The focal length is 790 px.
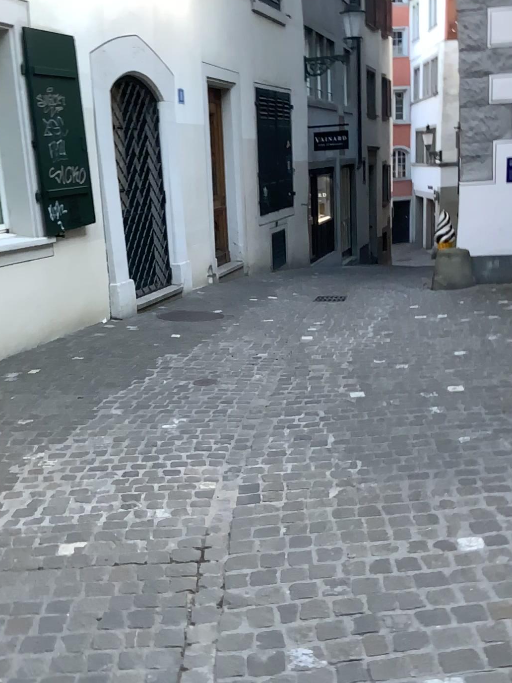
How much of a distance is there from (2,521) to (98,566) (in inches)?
24.9

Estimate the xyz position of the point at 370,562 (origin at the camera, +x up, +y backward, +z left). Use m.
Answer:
(-0.77, -2.75, -0.40)

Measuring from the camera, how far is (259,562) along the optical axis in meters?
2.85

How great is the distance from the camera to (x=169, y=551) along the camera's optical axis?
2.99 metres

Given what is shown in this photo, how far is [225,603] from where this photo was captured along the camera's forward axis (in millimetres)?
2601

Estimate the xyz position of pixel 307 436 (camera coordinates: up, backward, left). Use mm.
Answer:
(-498, -4145, -268)

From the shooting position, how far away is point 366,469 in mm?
3599

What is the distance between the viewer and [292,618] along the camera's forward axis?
247 centimetres

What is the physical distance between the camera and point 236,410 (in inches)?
185

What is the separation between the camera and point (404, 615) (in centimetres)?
241

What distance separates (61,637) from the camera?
8.02 ft

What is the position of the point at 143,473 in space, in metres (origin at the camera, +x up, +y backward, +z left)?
(-0.63, -3.78, 0.54)

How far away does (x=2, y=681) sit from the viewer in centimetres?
223
